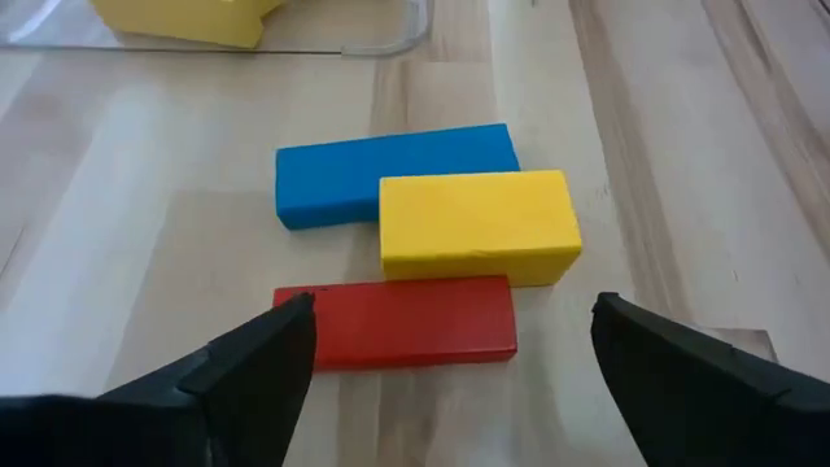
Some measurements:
Turn the image a quarter turn anticlockwise: which of the yellow block near x=480, y=225 or the red block near x=402, y=323 is then nearer the left-hand edge?
Answer: the yellow block
Which side of the blue block near x=330, y=174, right or left in the camera view, faces away from the yellow block near x=480, y=225?
Answer: left
Cropping slivers off the image's upper edge, which object is lost sooner, the red block near x=402, y=323 or the blue block near x=330, y=174?
Answer: the blue block
Which side of the blue block near x=330, y=174, left or right in the image, would need padding to protect it from a sideways knock against the yellow block near x=480, y=225?
Answer: right
